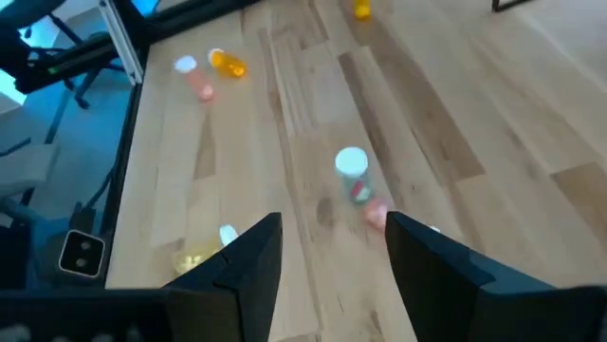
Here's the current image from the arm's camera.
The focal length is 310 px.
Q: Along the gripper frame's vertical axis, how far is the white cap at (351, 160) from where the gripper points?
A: down by 0.025 m
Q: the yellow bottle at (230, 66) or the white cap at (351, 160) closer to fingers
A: the white cap
